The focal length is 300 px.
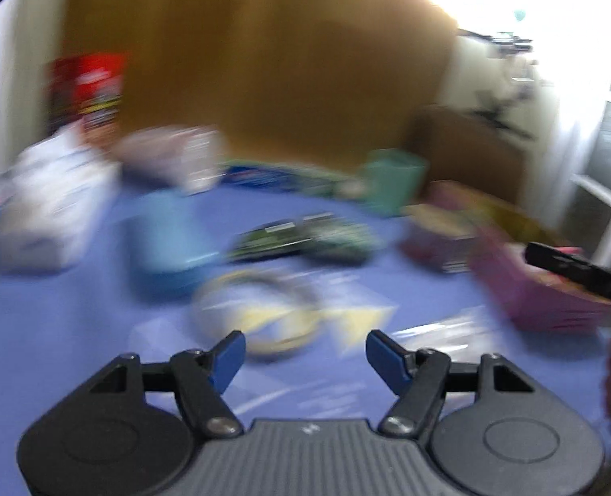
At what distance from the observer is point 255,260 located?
286 millimetres

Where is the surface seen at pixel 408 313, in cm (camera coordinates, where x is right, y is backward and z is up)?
(9.9, -27.1, -6.2)

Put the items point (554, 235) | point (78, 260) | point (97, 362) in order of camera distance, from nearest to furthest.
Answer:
1. point (97, 362)
2. point (78, 260)
3. point (554, 235)

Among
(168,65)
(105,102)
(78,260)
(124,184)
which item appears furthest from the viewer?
(168,65)

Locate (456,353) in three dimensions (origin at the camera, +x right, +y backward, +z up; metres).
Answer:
(0.129, -0.220, -0.089)

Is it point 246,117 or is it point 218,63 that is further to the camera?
point 246,117

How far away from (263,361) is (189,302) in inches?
2.95

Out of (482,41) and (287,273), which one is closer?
(287,273)

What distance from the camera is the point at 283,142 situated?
523mm

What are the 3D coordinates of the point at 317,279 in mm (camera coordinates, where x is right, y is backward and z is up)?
(11, -284, -30)

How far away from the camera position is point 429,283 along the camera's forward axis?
12.78 inches

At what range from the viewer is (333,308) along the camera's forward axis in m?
0.253

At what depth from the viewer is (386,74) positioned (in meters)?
0.468

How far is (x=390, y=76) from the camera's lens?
1.546 feet

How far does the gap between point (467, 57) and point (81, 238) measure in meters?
0.697

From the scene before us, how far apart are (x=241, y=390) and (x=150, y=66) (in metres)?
0.521

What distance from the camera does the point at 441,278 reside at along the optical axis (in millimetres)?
340

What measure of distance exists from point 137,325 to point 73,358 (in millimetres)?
55

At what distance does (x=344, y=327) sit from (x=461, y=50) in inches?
22.95

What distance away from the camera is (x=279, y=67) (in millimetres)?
445

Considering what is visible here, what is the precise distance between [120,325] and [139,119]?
432 millimetres

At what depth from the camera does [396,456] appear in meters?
0.045

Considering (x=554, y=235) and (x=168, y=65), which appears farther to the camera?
(x=554, y=235)
